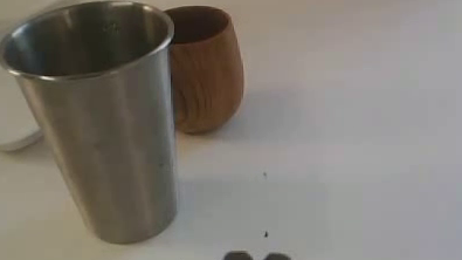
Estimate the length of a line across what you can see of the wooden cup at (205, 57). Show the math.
True size ≈ 9.0 cm
Edges: (202, 6), (211, 131)
Size in the image = √((211 − 202)² + (131 − 6)²) = 125 px
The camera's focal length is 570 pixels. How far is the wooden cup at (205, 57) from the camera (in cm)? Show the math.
Distance = focal length × true size / size in the image = 570 × 9.0 / 125 = 41.0 cm
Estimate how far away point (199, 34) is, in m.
0.423
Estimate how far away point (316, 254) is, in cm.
32.7
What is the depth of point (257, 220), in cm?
35.4
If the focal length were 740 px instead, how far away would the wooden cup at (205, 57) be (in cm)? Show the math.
Distance = focal length × true size / size in the image = 740 × 9.0 / 125 = 53.3 cm
